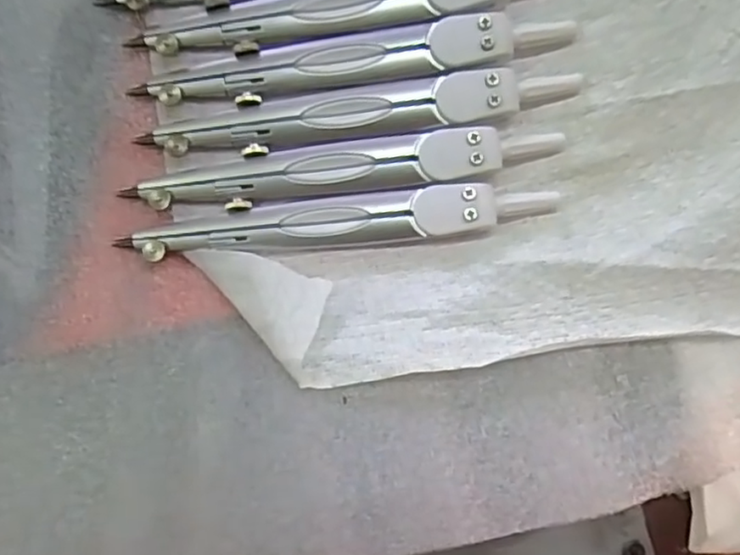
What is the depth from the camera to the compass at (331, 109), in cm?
19.4
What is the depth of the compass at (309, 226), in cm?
19.4
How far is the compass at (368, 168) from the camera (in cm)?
19.4
